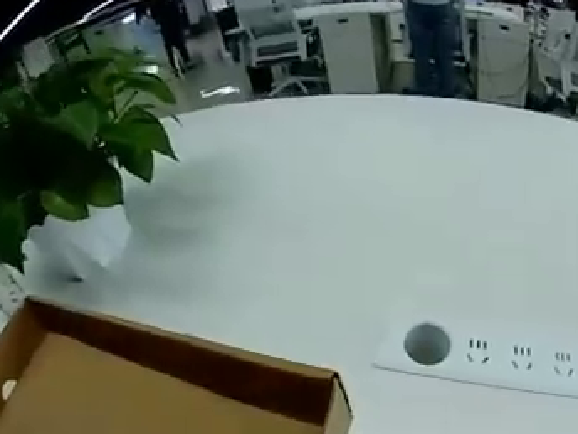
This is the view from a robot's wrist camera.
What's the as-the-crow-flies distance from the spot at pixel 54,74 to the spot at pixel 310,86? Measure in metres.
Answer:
About 2.92 metres.
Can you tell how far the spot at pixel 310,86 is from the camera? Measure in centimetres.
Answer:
About 304 centimetres.
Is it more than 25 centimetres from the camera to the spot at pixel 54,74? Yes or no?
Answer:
Yes.
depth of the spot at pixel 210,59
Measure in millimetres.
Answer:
About 4736 millimetres.
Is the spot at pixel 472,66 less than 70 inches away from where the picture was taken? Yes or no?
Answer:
No.
